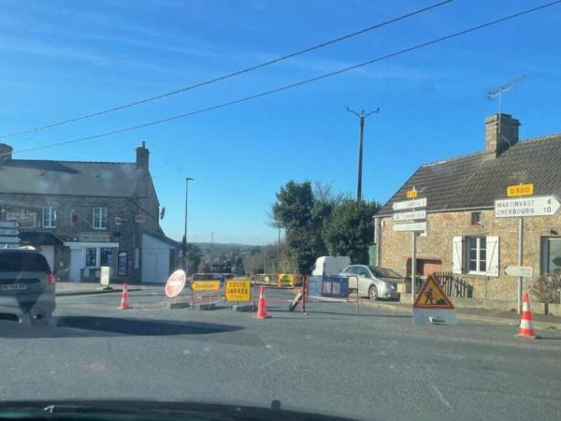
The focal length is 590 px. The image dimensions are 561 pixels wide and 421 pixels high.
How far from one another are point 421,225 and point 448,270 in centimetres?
703

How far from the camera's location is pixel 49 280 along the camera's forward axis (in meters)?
12.7

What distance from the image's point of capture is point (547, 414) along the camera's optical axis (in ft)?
19.8

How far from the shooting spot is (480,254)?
2228 centimetres

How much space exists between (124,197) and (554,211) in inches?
1285

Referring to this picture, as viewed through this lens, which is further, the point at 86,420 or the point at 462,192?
the point at 462,192

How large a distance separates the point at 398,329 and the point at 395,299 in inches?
390

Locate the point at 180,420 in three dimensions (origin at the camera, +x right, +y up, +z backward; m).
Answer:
(-0.51, -1.07, -3.04)

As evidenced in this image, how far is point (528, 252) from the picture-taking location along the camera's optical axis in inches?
787

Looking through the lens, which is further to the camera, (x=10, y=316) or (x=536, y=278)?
(x=536, y=278)

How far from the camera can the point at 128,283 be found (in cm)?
4107

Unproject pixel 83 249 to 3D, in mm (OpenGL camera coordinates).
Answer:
(-13424, -2650, -40923)

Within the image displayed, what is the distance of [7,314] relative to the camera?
39.6 feet

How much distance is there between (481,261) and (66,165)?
33.0m

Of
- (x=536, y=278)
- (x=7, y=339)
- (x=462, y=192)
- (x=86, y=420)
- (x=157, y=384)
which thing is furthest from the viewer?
(x=462, y=192)

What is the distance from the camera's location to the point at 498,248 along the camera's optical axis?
2109cm

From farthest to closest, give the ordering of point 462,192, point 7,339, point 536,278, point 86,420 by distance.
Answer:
1. point 462,192
2. point 536,278
3. point 7,339
4. point 86,420

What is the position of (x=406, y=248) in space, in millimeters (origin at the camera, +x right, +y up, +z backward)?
(5565, -1676, -26188)

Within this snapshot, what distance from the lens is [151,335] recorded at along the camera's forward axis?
11.2m

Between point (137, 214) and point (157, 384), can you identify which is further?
point (137, 214)

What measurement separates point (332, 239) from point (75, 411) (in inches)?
1465

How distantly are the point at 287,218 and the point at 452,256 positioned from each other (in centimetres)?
2701

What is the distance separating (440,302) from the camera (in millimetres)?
12276
